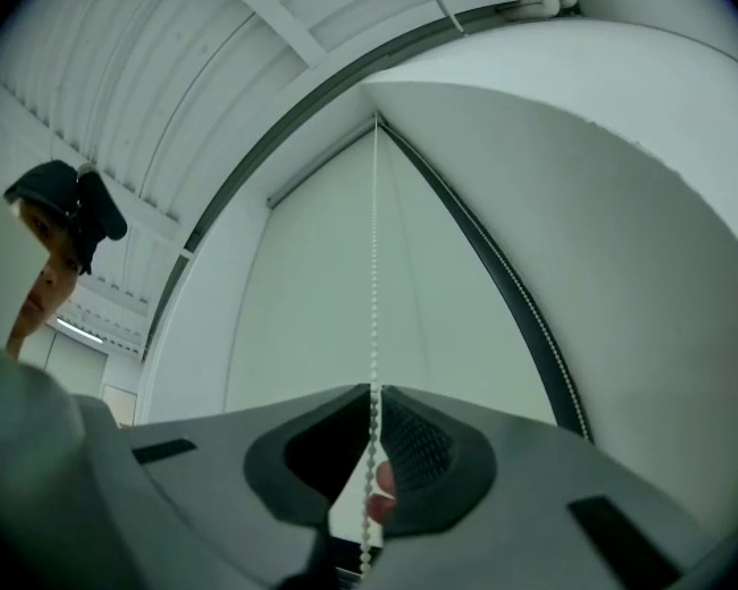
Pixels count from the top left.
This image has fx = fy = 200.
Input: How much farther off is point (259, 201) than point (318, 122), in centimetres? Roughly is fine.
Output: Approximately 21 centimeters.
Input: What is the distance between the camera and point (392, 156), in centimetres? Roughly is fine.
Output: Approximately 58 centimeters.
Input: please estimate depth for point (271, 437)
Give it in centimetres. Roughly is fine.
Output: Approximately 5 centimeters.
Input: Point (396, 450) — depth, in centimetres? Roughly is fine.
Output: Approximately 9 centimeters.
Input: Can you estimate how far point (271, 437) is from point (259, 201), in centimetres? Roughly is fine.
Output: Approximately 125 centimeters.
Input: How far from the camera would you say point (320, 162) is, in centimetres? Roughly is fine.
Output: Approximately 88 centimeters.
